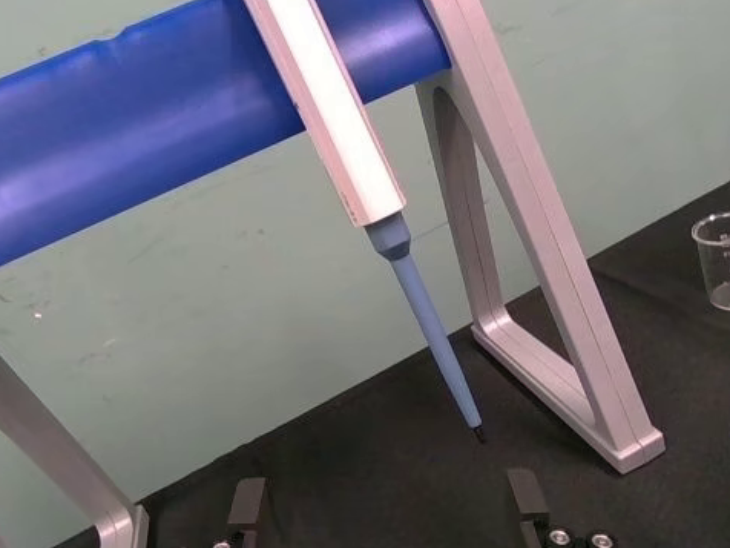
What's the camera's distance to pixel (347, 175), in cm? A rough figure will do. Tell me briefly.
In this image, the depth of pixel (347, 175) is roughly 23 cm.
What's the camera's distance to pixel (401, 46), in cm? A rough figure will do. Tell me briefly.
In this image, the depth of pixel (401, 46) is roughly 26 cm.
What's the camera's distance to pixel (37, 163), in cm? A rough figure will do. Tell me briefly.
In this image, the depth of pixel (37, 163) is roughly 25 cm.
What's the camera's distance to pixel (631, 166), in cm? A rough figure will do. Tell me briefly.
In this image, the depth of pixel (631, 166) is roughly 78 cm.
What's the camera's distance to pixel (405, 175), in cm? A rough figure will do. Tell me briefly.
In this image, the depth of pixel (405, 175) is roughly 70 cm.
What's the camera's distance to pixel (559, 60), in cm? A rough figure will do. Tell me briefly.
In this image, the depth of pixel (559, 60) is roughly 71 cm.
